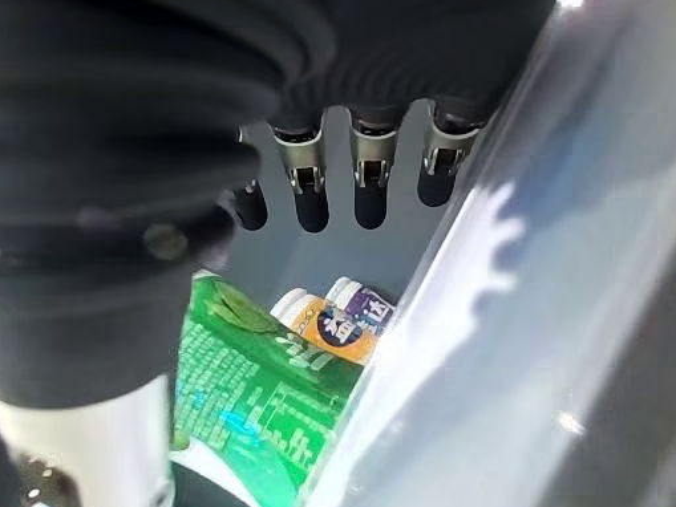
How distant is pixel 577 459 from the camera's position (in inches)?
2.73

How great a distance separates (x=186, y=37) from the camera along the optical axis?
45 millimetres

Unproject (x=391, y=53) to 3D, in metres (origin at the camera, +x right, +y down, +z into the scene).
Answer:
(0.008, -0.029, 0.064)

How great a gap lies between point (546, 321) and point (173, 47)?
0.071 meters

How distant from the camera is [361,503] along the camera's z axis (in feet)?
0.263

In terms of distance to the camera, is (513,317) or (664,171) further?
(513,317)

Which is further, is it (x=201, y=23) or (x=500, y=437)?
(x=500, y=437)

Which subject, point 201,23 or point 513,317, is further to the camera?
point 513,317

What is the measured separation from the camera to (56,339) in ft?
0.176

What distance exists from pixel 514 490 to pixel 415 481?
0.057 feet

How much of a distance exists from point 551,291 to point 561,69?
1.44 inches

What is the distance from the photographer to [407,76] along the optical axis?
0.068m

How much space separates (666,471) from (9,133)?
102mm

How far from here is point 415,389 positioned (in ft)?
0.275

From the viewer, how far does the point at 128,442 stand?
66mm

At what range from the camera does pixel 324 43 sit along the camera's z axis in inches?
2.29

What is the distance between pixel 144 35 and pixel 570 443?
3.31 inches

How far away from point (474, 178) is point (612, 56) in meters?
0.039

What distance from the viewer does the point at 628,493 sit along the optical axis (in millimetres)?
67

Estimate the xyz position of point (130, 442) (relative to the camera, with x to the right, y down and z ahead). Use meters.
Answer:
(-0.034, 0.031, 0.067)

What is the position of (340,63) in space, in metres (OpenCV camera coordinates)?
(0.000, -0.028, 0.064)
